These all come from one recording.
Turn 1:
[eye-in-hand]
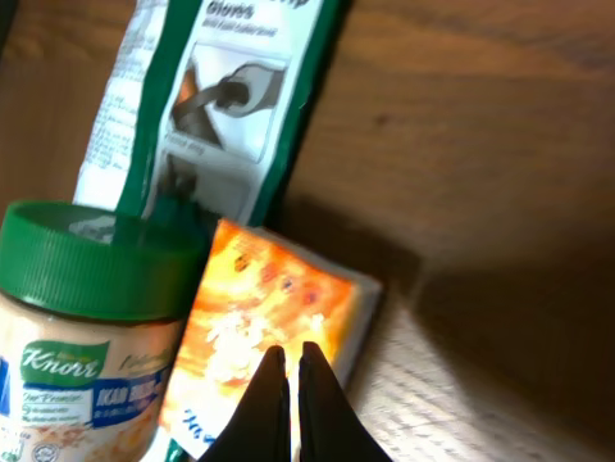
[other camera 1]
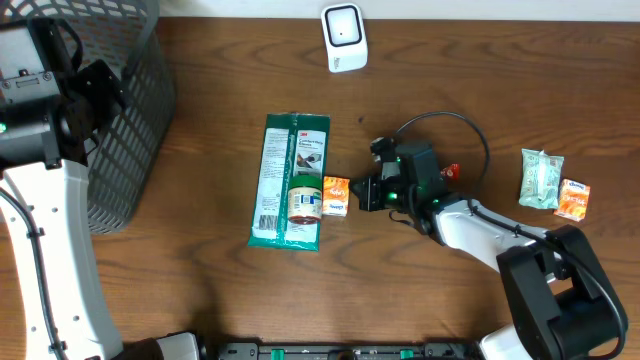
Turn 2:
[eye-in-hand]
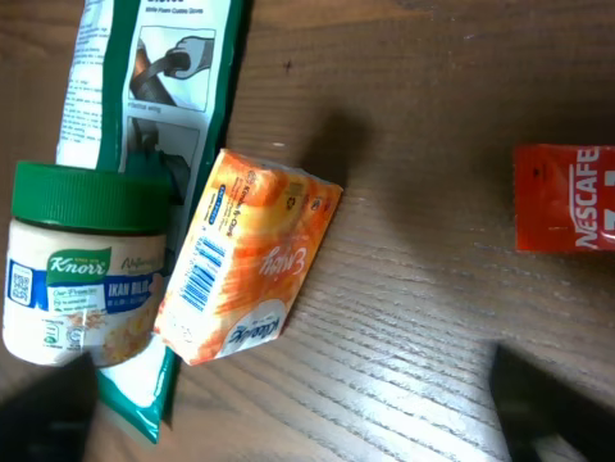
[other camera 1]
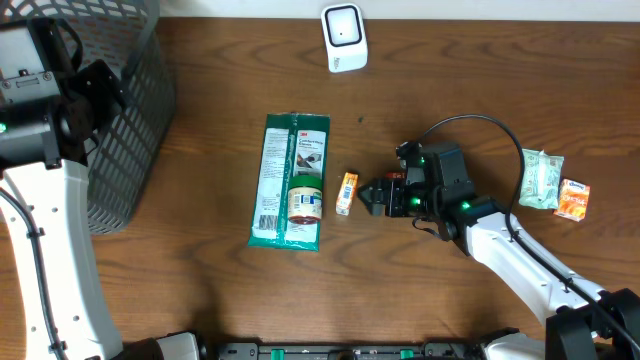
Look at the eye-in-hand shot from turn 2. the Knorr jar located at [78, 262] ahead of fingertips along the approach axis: 73 mm
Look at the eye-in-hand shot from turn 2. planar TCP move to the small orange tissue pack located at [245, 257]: left: 14 mm, then up: 5 mm
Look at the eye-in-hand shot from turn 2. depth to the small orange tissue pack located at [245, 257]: 138 mm
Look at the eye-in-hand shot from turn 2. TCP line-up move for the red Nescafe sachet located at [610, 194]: right: 90 mm, then up: 32 mm
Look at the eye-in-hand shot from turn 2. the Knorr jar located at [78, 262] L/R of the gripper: left
